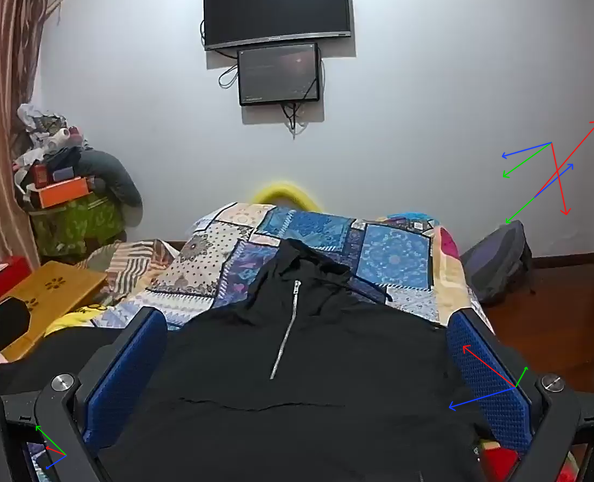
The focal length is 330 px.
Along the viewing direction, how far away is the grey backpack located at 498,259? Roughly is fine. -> 1.4 meters
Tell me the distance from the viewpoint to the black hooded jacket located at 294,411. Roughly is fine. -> 0.4 meters
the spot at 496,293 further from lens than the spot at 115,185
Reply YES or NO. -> NO
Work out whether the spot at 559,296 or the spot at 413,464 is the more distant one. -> The spot at 559,296
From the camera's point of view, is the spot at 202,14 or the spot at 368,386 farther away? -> The spot at 202,14
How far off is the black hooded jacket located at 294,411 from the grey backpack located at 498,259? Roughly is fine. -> 1.4 meters
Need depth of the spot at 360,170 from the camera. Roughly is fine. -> 1.6 meters
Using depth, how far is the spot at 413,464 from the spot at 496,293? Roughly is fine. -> 1.4 meters
